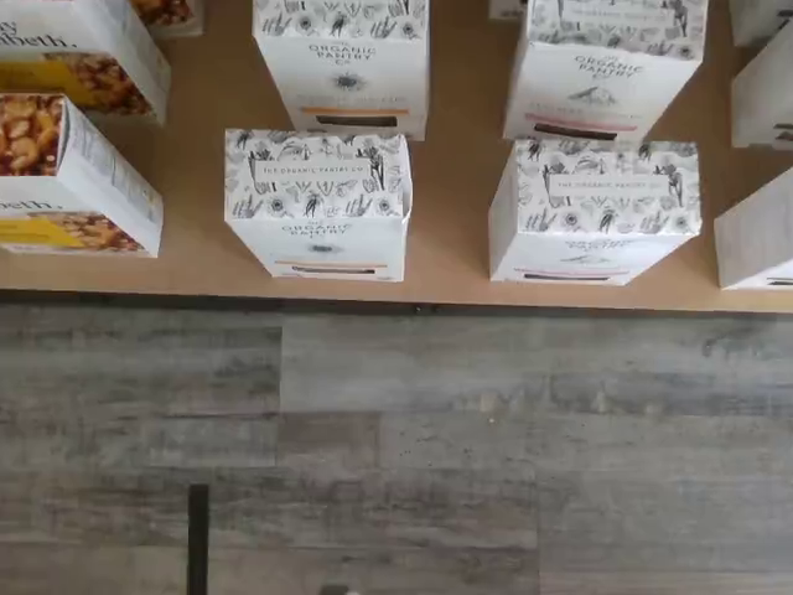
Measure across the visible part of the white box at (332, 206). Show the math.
Physical span: about 12.2 cm
Endpoints: (226, 202), (410, 209)
Span in pixels = sqrt((410 - 226)^2 + (209 - 202)^2) = 184 px
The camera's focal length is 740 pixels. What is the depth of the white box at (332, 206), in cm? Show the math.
Depth = focal length * physical span / span in pixels = 740 * 12.2 / 184 = 49.1 cm
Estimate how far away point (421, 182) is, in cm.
68.7
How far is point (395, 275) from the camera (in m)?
0.647
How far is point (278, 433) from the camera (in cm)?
71.7
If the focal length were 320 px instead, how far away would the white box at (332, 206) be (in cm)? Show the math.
Depth = focal length * physical span / span in pixels = 320 * 12.2 / 184 = 21.2 cm
